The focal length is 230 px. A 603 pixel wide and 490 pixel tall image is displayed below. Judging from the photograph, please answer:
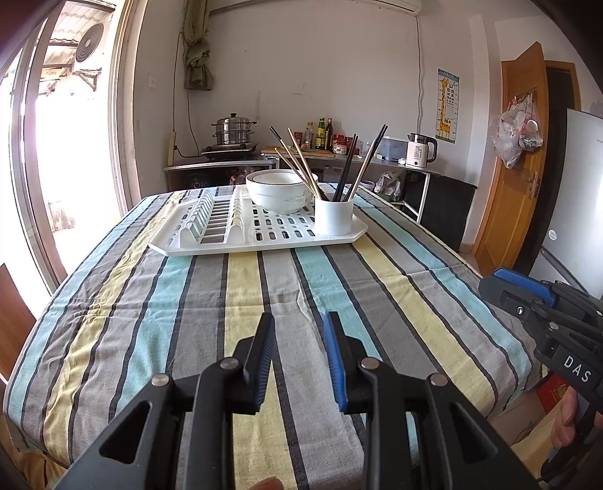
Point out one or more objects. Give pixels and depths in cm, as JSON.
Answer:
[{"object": "striped tablecloth", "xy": [241, 302], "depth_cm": 26.1}, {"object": "white cylindrical holder", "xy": [334, 217], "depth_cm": 37.8}, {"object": "white drying rack", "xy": [211, 245], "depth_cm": 35.2}]

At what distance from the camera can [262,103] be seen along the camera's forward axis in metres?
1.463

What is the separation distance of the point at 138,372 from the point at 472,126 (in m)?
2.544

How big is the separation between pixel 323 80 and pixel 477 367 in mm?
1899

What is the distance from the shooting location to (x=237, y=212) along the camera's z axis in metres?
0.448

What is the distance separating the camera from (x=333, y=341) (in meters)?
0.094

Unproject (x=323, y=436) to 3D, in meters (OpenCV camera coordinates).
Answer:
(0.019, 0.132, 0.135)

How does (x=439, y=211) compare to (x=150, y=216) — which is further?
(x=439, y=211)

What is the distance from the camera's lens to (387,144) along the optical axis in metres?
1.440

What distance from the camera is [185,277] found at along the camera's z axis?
295 millimetres

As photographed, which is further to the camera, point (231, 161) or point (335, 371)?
point (231, 161)

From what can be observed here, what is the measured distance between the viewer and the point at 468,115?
138.4 cm

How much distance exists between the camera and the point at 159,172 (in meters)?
1.189

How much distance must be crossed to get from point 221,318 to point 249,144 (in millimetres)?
1348

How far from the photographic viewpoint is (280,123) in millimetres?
1548

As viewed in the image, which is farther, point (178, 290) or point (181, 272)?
point (181, 272)

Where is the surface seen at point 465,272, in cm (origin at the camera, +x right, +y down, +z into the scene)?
(29.5, 2.4, 33.2)

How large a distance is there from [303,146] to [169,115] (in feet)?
3.068
